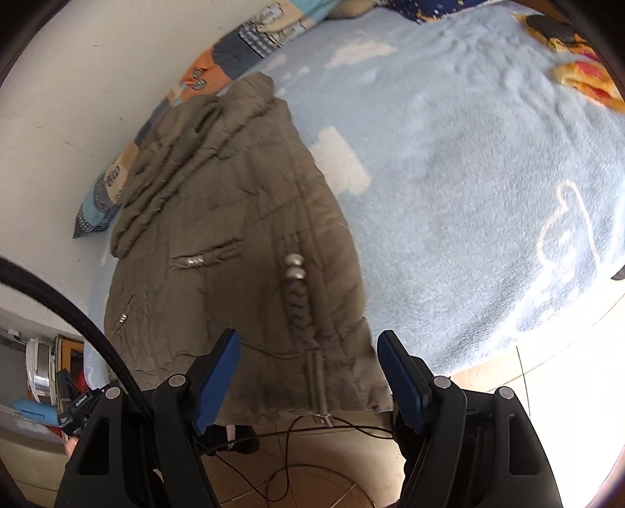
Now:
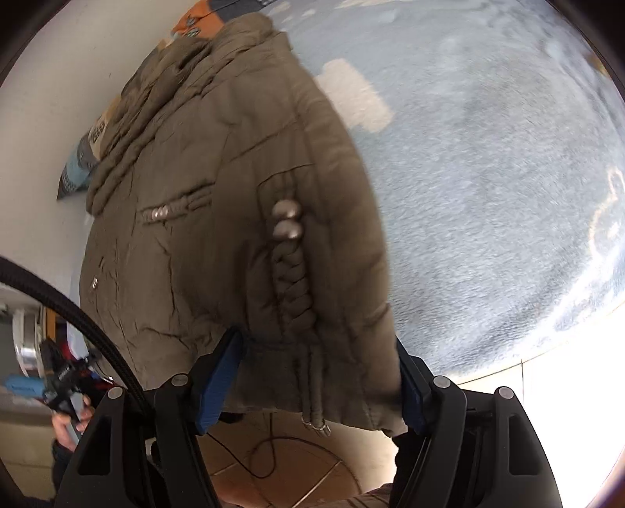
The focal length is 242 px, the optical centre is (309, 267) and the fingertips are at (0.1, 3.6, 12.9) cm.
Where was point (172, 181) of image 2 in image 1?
[205, 235]
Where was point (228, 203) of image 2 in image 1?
[254, 255]
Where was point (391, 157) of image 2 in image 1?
[369, 215]
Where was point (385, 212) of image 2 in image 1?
[366, 257]
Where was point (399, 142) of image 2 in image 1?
[375, 202]
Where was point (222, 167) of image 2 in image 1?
[247, 229]
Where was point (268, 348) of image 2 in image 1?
[282, 357]
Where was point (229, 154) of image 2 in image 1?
[251, 218]
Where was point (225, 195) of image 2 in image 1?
[251, 249]
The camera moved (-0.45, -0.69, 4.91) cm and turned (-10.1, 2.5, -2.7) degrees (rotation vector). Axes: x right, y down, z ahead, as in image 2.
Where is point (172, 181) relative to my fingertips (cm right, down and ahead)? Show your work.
Match in image 1: (205, 235)
Lens distortion: too large to triangulate
Depth ≈ 15.9 cm
Right of the camera ≈ -10.8 cm
Down from the camera ≈ -6.8 cm
Offset = (right, down, depth) - fingertips = (-10.8, -6.8, 15.9) - (0.1, 3.6, 12.9) = (-10.9, -10.4, 3.0) cm
If I closed now, would that point be between the fingertips? no
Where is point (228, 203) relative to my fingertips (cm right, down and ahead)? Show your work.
Match in image 1: (254, 255)
Lens distortion: too large to triangulate
Depth ≈ 12.0 cm
Right of the camera ≈ -4.3 cm
Down from the camera ≈ -3.4 cm
Offset = (right, down, depth) - fingertips = (-4.3, -3.4, 12.0) - (0.1, 3.6, 12.9) = (-4.4, -7.0, -0.9) cm
If I closed now, would that point be between the fingertips? no
